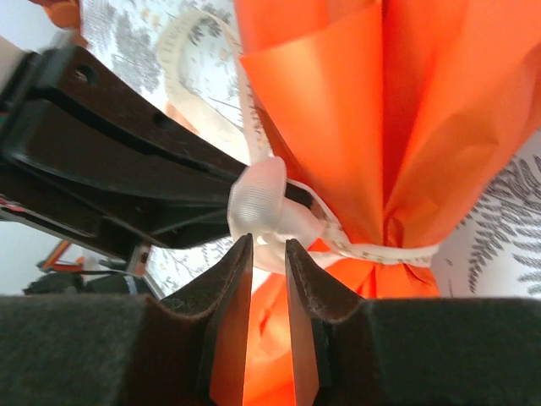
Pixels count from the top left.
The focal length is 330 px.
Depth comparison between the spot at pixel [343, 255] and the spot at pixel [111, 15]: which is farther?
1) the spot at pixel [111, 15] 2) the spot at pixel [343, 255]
1
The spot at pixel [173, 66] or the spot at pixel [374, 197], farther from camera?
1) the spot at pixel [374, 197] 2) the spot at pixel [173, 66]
2
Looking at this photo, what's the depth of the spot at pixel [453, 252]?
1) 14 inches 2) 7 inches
2
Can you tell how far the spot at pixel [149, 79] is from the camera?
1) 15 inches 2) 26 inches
1
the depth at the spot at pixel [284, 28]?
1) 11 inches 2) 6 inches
2
